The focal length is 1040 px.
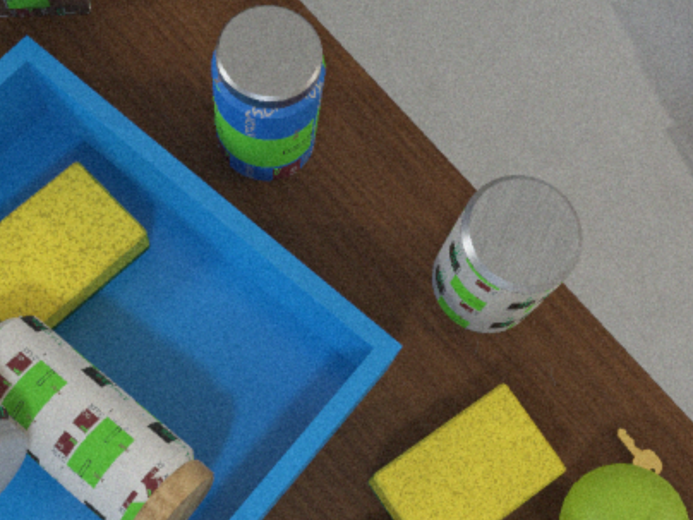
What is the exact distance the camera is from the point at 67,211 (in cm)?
66.7

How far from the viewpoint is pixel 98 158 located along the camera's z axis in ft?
2.334

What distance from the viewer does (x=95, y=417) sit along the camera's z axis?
578 millimetres

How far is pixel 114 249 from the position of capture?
0.662 metres

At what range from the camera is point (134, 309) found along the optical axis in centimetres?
68.3

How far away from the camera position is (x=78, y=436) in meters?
0.574

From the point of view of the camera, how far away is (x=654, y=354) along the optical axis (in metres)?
1.473

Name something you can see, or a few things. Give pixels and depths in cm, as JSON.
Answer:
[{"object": "sponge", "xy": [52, 251], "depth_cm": 65.8}, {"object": "jar", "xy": [90, 431], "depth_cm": 57.4}]
